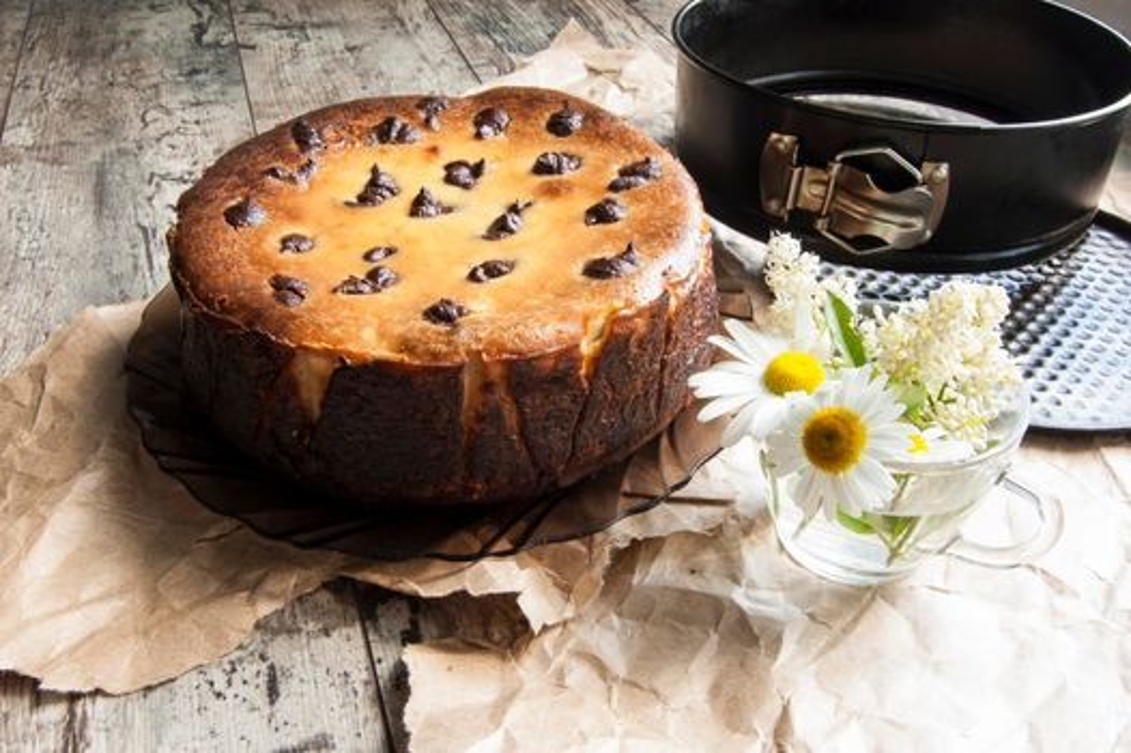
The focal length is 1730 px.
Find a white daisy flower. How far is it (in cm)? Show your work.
Position in the image: (841, 444)
Edges: (798, 506), (886, 377)
Size in pixels = √((886 − 798)² + (506 − 377)²) = 156 px
True size ≈ 5.5 cm
Depth = focal length × true size / size in pixels = 1730 × 5.5 / 156 = 61.0 cm
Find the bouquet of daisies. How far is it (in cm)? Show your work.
Position in the image: (859, 381)
Edges: (695, 390), (1018, 373)
Size in pixels = √((1018 − 695)² + (390 − 373)²) = 323 px
True size ≈ 11.8 cm
Depth = focal length × true size / size in pixels = 1730 × 11.8 / 323 = 63.2 cm
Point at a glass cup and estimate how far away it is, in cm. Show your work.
Position in the image: (921, 515)
Edges: (785, 549), (1058, 502)
Size in pixels = √((1058 − 785)² + (549 − 502)²) = 277 px
True size ≈ 10.8 cm
Depth = focal length × true size / size in pixels = 1730 × 10.8 / 277 = 67.5 cm
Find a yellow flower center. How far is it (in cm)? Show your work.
Position in the image: (835, 439)
Edges: (820, 470), (848, 409)
Size in pixels = √((848 − 820)² + (470 − 409)²) = 67 px
True size ≈ 2.3 cm
Depth = focal length × true size / size in pixels = 1730 × 2.3 / 67 = 59.4 cm
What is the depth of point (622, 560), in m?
0.707
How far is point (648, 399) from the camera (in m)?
0.721
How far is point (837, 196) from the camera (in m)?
0.787
